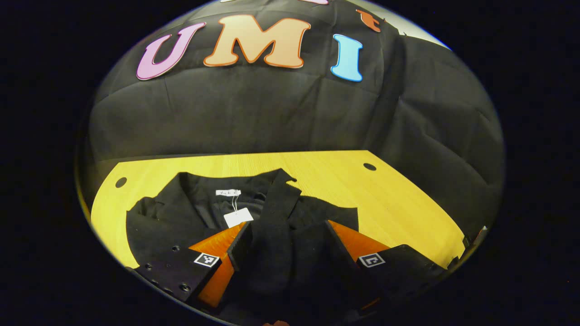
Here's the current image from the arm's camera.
The nearer to the camera, of the yellow wood table near (398, 199) and point (190, 175), is point (190, 175).
The range from the camera to point (307, 205) is 0.267 m.
As the crow flies, point (386, 191) to the yellow wood table near (398, 199) is 0.054 m.
Point (386, 191) appears at a camera distance of 0.360 m.
The depth of point (343, 180) is 0.373 m.
Compared with point (208, 174), point (194, 142) is farther from the lens by 0.100 m.
From the viewpoint of this photo, point (343, 174) is 0.403 m away.
